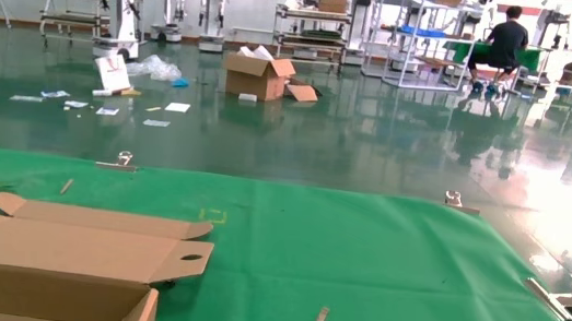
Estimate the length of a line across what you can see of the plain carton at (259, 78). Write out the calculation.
Real span ≈ 59.0 cm
Edges: (226, 75), (285, 81)
Apparent span = √((285 − 226)² + (81 − 75)²) = 59 px
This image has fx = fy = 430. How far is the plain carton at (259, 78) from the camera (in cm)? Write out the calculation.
Depth = focal length × real span / apparent span = 430 × 59.0 / 59 = 430.0 cm
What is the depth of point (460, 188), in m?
2.809
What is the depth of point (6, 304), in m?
0.405
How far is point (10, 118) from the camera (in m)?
3.177
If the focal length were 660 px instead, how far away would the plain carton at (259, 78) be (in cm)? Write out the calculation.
Depth = focal length × real span / apparent span = 660 × 59.0 / 59 = 660.0 cm
